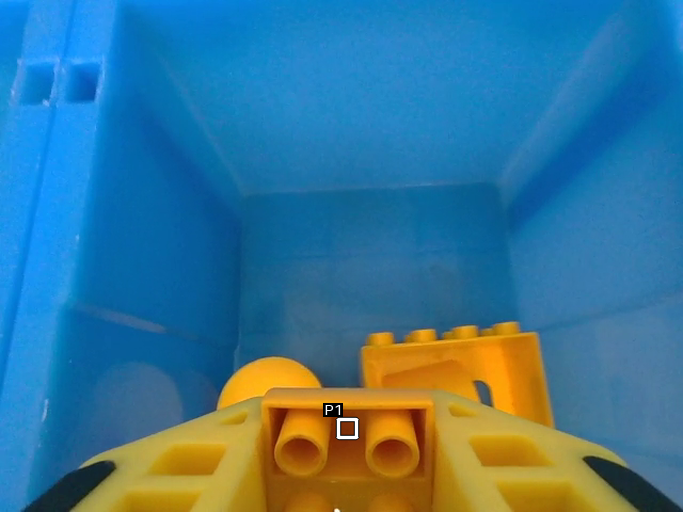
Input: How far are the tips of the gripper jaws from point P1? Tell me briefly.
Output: Measured at the fingertips, my distance to point P1 is 1 centimeter.
